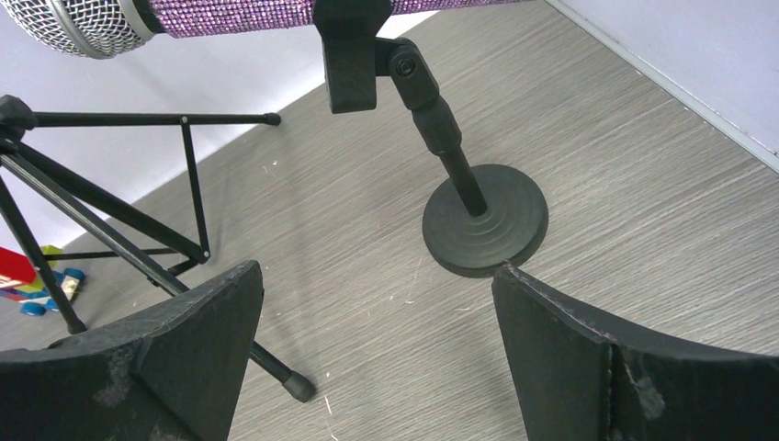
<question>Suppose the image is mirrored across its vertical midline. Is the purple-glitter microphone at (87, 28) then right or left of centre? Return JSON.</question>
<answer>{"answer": "right"}</answer>
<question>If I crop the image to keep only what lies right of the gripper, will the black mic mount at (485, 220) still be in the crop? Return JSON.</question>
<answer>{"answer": "yes"}</answer>
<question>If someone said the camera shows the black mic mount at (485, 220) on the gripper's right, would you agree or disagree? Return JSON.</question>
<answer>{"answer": "agree"}</answer>
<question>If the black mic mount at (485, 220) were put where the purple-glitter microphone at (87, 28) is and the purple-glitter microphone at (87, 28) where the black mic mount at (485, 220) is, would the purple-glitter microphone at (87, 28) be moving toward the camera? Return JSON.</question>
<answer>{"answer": "no"}</answer>
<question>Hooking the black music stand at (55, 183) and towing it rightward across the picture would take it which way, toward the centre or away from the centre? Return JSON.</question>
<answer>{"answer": "toward the centre"}</answer>
